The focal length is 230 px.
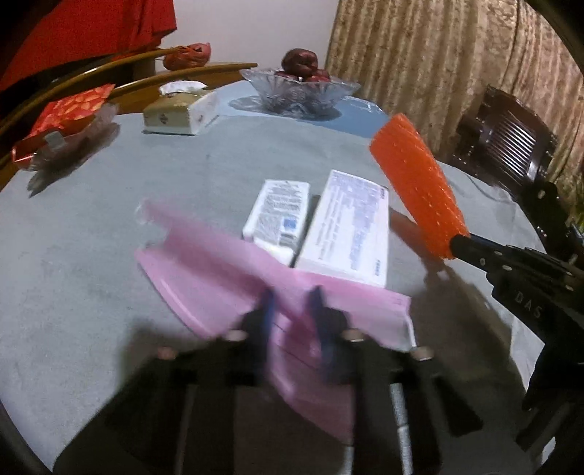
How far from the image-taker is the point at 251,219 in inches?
7.01

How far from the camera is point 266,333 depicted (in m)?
0.085

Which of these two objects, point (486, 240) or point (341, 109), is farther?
point (341, 109)

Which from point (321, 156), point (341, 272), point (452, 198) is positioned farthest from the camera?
point (321, 156)

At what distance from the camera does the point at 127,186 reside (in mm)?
207

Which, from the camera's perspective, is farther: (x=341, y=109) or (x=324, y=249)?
(x=341, y=109)

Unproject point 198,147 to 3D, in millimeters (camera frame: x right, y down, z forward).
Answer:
(-135, -129, 277)

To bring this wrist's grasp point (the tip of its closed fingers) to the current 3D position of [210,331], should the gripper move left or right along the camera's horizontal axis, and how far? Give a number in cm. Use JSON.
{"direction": "left", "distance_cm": 4.8}

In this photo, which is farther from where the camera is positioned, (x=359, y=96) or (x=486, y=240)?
(x=359, y=96)

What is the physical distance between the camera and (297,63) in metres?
0.366

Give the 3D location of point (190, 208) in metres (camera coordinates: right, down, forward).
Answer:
(-0.097, -0.030, 0.192)

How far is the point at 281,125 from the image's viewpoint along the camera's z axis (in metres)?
0.330

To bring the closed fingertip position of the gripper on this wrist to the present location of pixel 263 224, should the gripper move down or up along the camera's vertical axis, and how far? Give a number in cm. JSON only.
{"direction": "up", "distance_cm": 4.7}

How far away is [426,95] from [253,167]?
2.036 m

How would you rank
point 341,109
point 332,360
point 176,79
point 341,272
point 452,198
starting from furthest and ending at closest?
point 176,79 > point 341,109 > point 452,198 > point 341,272 > point 332,360

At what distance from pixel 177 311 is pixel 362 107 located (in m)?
0.744

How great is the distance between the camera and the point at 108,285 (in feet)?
0.410

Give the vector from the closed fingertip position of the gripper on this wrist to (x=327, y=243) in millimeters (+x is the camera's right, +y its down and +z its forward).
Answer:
(21, -33, 8)

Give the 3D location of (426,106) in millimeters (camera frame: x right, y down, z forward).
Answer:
(1156, -1170, 1464)

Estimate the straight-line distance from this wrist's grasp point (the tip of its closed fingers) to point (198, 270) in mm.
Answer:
65

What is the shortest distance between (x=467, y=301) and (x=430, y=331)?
60mm

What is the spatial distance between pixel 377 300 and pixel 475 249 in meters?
0.091

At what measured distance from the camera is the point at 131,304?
120 millimetres

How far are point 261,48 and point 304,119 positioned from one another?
62.08 inches

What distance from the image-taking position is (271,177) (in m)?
0.238

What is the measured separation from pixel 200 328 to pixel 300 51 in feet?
1.689

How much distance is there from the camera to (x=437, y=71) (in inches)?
47.26
